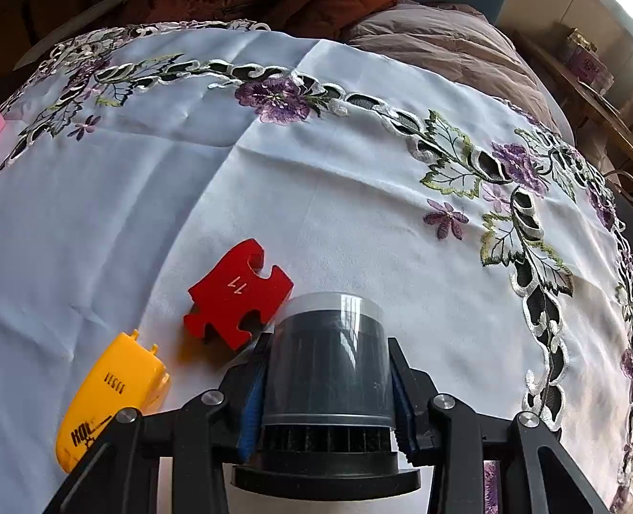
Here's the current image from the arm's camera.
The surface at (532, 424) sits 6 centimetres from the camera.
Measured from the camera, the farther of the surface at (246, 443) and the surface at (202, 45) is the surface at (202, 45).
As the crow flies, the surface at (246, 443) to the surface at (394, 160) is 17 centimetres.
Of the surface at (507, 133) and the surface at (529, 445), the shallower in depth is the surface at (529, 445).
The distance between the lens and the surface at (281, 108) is 18 centimetres.
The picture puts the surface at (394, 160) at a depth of 17 centimetres.
